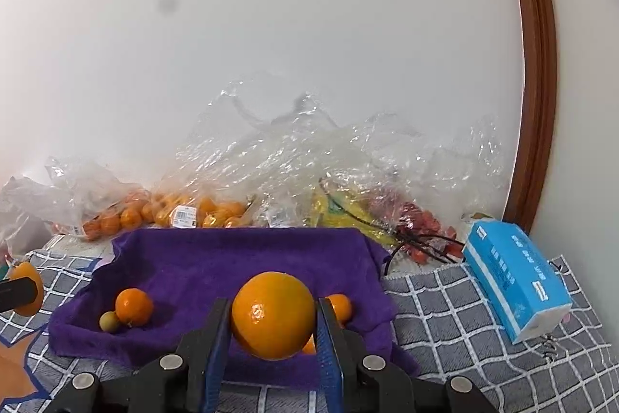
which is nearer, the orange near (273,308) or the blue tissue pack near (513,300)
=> The orange
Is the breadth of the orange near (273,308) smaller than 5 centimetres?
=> Yes
